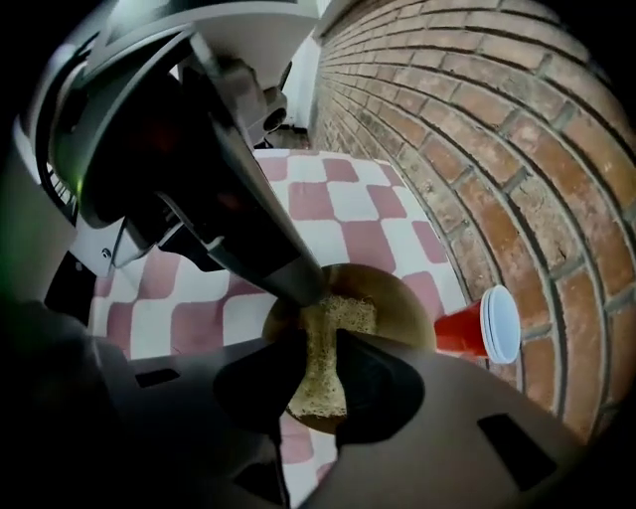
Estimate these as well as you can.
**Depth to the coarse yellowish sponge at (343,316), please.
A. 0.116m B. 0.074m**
A. 0.116m

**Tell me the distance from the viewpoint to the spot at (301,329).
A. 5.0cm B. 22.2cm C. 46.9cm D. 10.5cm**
D. 10.5cm

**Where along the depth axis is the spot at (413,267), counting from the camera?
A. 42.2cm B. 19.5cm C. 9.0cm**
B. 19.5cm

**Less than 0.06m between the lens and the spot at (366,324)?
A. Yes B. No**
B. No

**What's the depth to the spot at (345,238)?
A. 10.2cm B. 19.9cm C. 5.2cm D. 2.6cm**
B. 19.9cm

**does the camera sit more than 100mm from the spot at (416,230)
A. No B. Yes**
B. Yes

